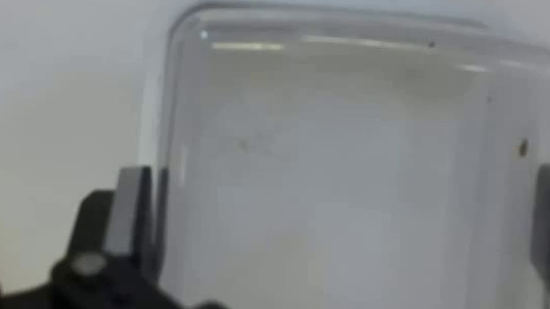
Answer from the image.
depth at pixel [58, 41] (mm) ... 262
depth at pixel [101, 44] (mm) ... 263
depth at pixel [71, 102] (mm) ... 264
depth at pixel [94, 186] (mm) ... 266
depth at pixel [92, 300] (mm) ... 108
